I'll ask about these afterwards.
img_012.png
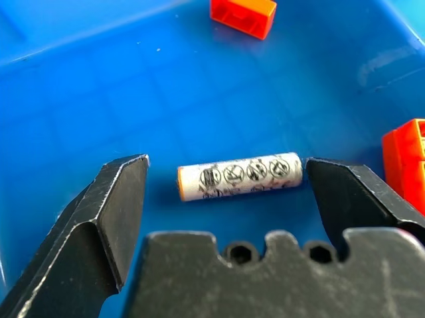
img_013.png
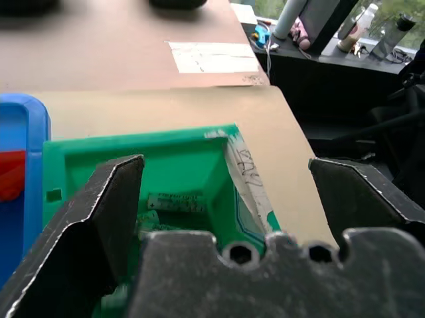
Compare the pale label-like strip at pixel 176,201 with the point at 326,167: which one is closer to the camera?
The point at 326,167 is nearer.

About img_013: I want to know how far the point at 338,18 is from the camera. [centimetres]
I'd estimate 85.2 centimeters.

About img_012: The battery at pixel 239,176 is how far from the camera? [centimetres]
Around 10.1 centimeters.

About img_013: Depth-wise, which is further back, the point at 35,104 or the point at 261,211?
The point at 35,104 sits farther back.

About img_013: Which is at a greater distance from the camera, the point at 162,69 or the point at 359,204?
That would be the point at 162,69.

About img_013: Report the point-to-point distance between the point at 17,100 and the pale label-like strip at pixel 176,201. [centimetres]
Best guess: 14.6 centimeters.

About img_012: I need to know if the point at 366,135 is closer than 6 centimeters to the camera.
No.

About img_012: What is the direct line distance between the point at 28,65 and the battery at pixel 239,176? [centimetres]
I get 12.2 centimeters.

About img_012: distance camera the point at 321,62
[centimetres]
About 13.0 centimeters.

